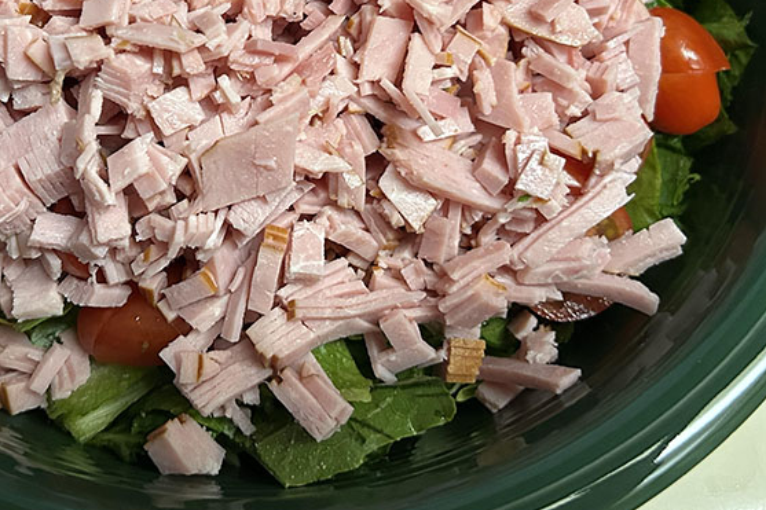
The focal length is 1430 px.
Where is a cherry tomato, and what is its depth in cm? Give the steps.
Position in the image: (125, 331)
Endpoints: (76, 330), (178, 334)
Size in the image = √((178 - 76)² + (334 - 330)²) = 102 px
Real size ≈ 2.3 cm
Distance = focal length · real size / size in the image = 1430 · 2.3 / 102 = 32.2 cm
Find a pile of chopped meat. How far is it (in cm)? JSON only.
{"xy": [253, 28], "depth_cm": 32.2}
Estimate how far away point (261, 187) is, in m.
0.311
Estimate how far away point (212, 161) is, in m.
0.312
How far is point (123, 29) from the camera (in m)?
0.315
